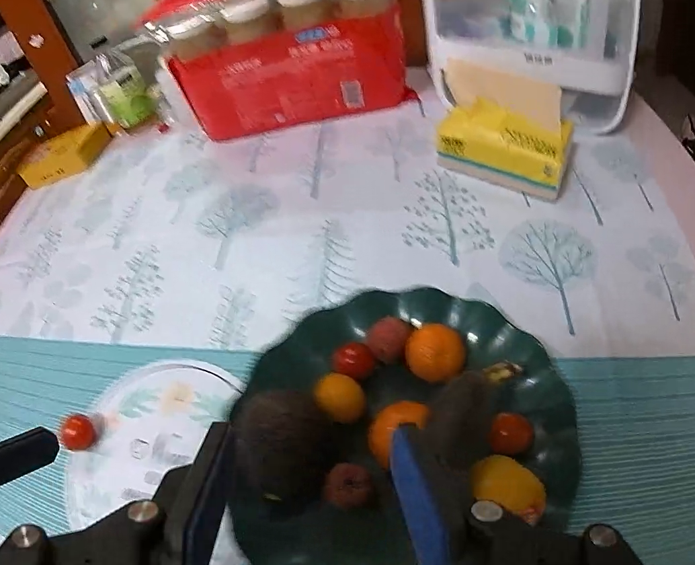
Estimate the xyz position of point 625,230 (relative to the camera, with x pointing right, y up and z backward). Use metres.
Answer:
(0.278, 0.059, -0.340)

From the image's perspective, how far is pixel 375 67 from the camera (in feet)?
1.493

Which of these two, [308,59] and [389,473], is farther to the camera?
[308,59]

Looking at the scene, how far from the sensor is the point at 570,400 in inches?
9.10

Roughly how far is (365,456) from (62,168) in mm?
697

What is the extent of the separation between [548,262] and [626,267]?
0.083 m

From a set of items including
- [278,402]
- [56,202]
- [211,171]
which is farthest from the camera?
[56,202]

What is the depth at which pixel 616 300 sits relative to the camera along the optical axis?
298 mm

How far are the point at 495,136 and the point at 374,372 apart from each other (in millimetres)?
254

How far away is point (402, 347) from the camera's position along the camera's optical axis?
0.906ft

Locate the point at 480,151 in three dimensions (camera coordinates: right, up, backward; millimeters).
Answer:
(133, 132, -380)

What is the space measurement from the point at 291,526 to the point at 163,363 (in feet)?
0.603

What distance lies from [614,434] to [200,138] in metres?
0.612

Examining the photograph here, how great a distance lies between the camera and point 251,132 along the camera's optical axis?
0.523 m

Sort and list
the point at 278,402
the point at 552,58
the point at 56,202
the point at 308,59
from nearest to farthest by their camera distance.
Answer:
the point at 278,402, the point at 552,58, the point at 308,59, the point at 56,202

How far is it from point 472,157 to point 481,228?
0.081 metres

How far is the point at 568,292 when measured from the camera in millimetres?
311

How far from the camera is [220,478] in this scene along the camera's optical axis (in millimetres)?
91

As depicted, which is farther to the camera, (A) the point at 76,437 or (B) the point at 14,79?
(B) the point at 14,79

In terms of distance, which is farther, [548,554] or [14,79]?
[14,79]

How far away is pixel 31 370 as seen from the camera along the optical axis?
0.349 m

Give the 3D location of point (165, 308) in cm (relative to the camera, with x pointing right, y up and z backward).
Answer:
(-17.5, -2.3, -36.7)

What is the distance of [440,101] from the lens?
0.513 m
